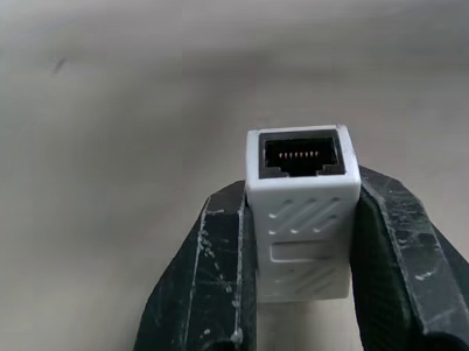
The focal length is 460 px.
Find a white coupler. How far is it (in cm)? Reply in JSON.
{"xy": [302, 199], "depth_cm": 8.3}
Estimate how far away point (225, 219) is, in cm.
7.6
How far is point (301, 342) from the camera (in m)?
0.09
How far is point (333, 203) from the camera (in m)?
0.08
